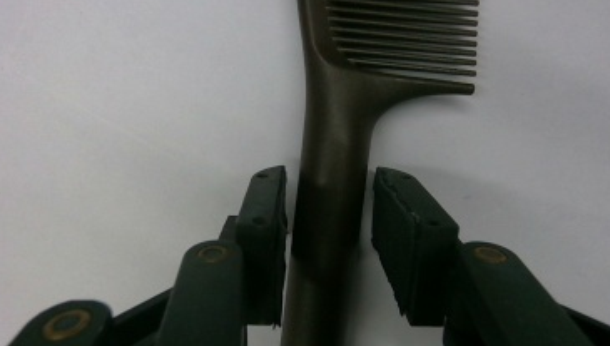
camera range to point column 365, row 345: 115 millimetres
point-to-point distance point column 124, row 30–point column 146, row 97: 22 millimetres
depth of point column 126, row 40: 112 millimetres
